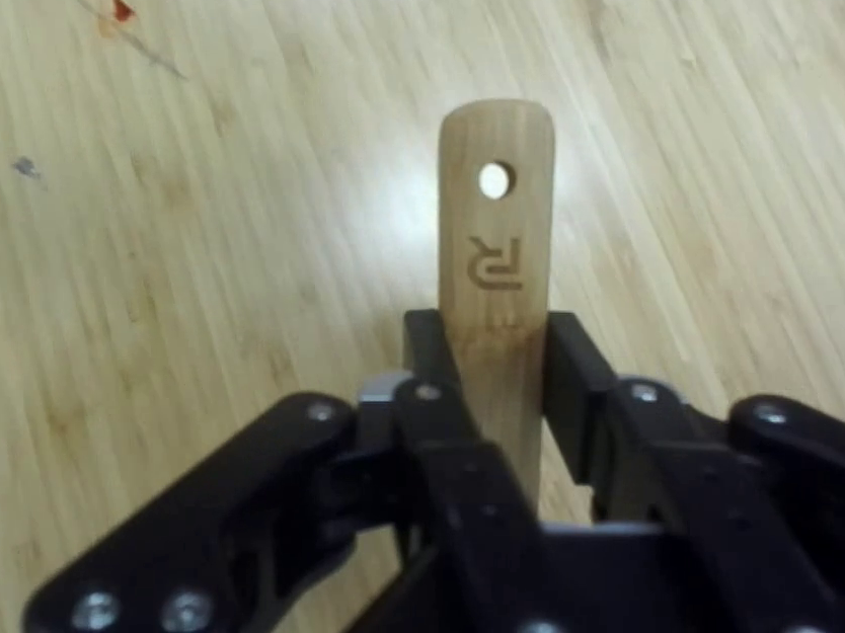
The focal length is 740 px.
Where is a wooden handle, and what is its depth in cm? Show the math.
Location: (496, 135)
Edge pixels: (439, 299), (547, 299)
Size in the image = 547 - 439 = 108 px
True size ≈ 2.3 cm
Distance = focal length * true size / size in the image = 740 * 2.3 / 108 = 15.8 cm
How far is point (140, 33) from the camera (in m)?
0.276
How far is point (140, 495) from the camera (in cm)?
24.1
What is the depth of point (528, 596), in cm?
7.4
